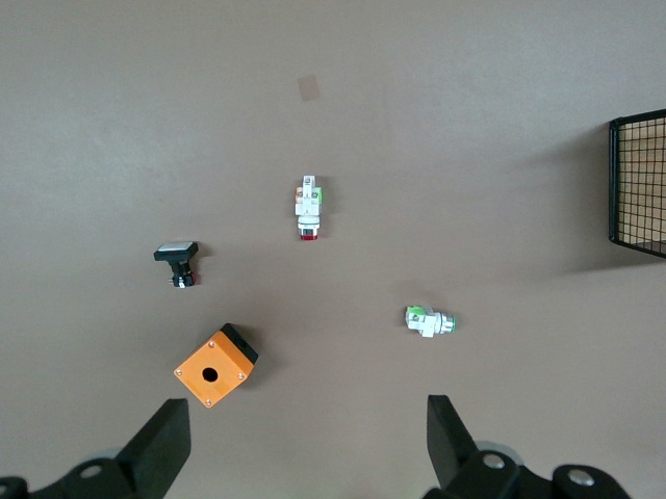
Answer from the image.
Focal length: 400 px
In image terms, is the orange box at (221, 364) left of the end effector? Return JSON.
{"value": true}

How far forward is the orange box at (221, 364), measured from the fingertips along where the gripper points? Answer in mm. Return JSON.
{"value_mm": 365}

